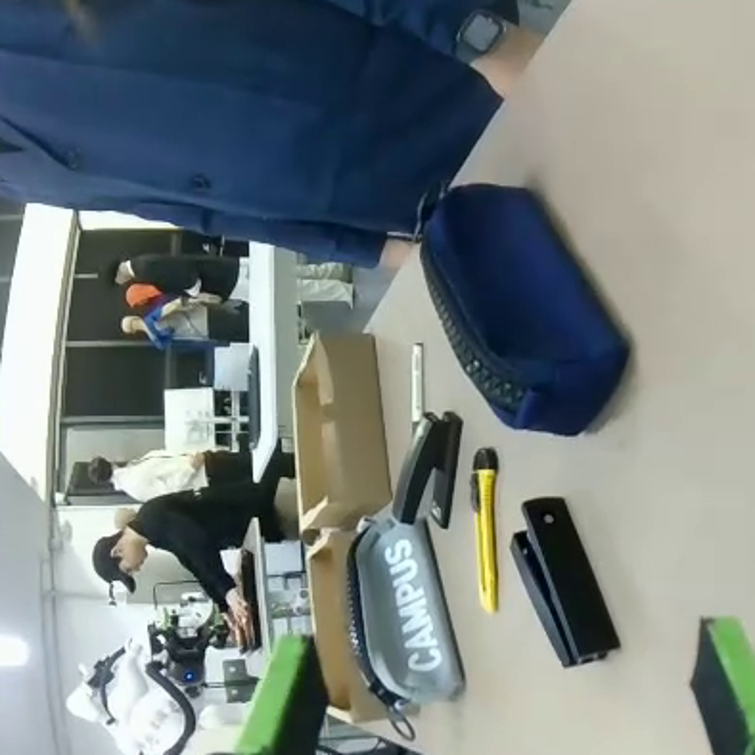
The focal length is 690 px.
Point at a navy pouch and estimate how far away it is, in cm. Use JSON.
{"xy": [529, 315], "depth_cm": 44.0}
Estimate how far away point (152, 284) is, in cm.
465.2
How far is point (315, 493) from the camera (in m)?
1.030
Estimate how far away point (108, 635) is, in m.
5.193
